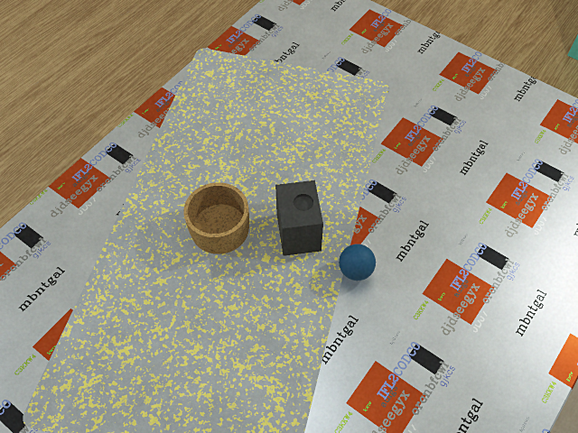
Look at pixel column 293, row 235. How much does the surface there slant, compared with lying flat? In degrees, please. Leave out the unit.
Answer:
90
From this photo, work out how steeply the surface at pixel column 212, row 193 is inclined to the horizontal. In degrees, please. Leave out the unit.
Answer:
89
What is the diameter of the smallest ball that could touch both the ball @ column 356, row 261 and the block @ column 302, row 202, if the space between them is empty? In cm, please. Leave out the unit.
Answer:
2.7
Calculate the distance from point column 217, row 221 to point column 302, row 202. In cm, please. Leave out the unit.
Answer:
11.9
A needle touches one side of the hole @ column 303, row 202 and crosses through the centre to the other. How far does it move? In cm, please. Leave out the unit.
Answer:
2.3
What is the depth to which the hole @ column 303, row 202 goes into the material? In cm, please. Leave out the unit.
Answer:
0.5
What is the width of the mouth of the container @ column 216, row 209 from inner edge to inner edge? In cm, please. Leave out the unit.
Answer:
6.7
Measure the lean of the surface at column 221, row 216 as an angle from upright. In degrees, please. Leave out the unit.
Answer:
90
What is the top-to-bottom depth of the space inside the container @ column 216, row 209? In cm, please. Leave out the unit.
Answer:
4.0
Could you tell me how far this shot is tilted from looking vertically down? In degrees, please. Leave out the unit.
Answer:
31
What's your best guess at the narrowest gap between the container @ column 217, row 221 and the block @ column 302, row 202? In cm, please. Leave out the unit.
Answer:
3.4
